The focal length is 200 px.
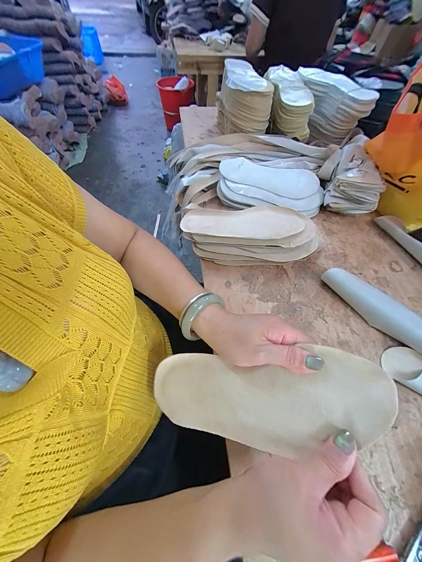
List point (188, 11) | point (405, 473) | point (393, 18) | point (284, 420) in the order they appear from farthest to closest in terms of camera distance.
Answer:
point (188, 11) > point (393, 18) > point (405, 473) > point (284, 420)

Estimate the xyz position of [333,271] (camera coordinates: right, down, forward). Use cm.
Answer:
(21.7, -1.8, 36.2)

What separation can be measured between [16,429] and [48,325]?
0.07 meters

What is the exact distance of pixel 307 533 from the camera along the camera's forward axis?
0.14m

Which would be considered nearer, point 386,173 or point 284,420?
point 284,420

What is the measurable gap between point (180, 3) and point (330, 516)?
8.662ft

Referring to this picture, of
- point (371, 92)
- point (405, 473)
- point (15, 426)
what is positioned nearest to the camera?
point (15, 426)

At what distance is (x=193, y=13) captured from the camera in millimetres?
1456

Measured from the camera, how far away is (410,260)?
1.398 ft

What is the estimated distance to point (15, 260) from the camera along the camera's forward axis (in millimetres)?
150

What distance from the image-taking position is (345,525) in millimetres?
143

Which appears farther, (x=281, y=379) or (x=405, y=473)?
(x=405, y=473)

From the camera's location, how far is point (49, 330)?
0.535 feet

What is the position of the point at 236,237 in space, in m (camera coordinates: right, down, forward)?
(0.047, -0.080, 0.376)

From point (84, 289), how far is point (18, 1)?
2.73 m

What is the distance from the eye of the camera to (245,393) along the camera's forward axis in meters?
0.22

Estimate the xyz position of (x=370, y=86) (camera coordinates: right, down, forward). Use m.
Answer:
(0.444, -0.542, 0.567)

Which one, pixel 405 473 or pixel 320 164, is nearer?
pixel 405 473

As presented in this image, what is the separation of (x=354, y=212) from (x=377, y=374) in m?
0.41

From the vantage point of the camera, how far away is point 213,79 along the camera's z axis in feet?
4.01

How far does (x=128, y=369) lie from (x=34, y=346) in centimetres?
11.4

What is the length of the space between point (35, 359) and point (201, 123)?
829 mm

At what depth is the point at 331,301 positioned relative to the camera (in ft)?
1.23
